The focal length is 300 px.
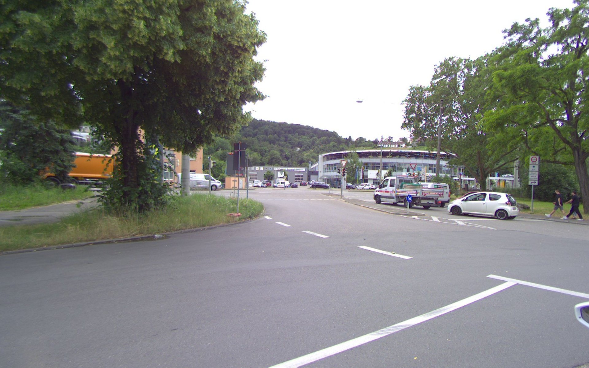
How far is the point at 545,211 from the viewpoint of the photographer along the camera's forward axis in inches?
763

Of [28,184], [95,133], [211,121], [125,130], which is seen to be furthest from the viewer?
[28,184]

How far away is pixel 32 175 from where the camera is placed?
66.0 feet

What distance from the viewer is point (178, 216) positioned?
10912 mm

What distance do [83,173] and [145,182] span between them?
2149 centimetres

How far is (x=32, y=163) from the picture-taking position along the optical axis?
2049cm

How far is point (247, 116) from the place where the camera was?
45.6ft

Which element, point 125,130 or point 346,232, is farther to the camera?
point 125,130

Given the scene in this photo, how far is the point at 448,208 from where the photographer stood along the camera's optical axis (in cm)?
1841

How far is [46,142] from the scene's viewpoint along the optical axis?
20430 millimetres

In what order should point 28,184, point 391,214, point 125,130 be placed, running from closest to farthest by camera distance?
point 125,130
point 391,214
point 28,184

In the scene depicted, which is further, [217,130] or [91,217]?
[217,130]

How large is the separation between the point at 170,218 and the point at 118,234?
1.89 meters

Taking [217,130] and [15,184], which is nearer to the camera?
[217,130]

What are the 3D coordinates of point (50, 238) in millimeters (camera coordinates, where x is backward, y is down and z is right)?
(-7647, 1261, -6235)

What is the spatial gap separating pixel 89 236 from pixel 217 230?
3.46m

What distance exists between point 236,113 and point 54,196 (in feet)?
45.8

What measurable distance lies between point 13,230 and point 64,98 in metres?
5.56

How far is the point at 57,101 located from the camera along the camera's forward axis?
1148cm

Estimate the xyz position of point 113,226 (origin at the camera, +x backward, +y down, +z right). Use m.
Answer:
(-8.61, 1.11, -5.23)

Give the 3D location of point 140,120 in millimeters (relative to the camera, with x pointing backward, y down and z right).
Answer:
(-11394, -2403, -5914)

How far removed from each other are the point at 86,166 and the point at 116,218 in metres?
23.0

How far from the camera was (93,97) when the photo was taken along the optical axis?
37.2 ft
